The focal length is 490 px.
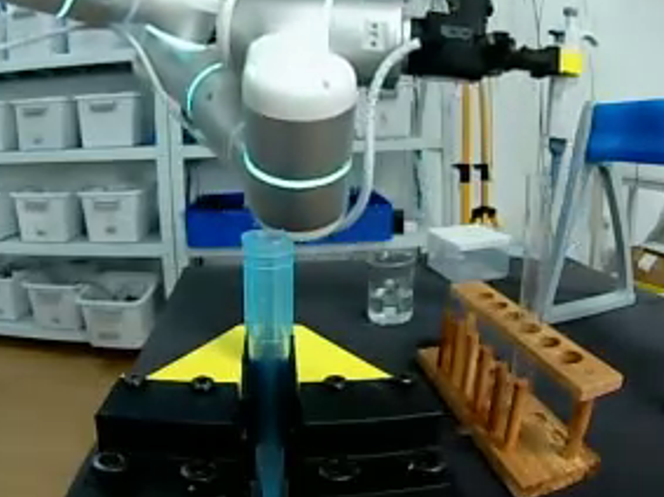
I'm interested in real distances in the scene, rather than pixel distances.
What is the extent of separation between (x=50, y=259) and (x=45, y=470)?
1345mm

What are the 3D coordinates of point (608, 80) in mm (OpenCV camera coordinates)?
(1817, -970, 2696)

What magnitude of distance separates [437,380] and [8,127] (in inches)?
87.27

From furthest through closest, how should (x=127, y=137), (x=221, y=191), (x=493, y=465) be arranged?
(x=221, y=191)
(x=127, y=137)
(x=493, y=465)

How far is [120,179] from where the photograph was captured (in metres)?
2.341

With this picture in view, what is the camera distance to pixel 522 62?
44.2 centimetres

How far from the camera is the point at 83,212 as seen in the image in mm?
2092

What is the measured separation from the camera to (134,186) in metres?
2.347

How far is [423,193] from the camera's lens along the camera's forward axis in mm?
2499

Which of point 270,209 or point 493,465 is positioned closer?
point 493,465

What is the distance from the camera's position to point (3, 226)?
1.933 meters

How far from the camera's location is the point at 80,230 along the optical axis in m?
2.079

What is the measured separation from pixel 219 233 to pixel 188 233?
0.430 feet

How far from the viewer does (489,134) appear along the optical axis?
231.3cm

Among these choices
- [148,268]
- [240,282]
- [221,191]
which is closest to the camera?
[240,282]

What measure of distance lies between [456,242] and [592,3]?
278.4cm

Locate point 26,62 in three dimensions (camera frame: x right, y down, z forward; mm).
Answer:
(-1338, -776, 1758)

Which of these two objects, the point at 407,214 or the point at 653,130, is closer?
the point at 653,130

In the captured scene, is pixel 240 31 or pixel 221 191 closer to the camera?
pixel 240 31

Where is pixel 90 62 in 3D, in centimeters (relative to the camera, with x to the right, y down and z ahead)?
(-100.9, -75.6, 178.2)

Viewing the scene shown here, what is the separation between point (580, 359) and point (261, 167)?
11.97 inches

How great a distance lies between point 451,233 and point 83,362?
182.8 cm

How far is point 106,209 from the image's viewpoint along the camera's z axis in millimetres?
1978
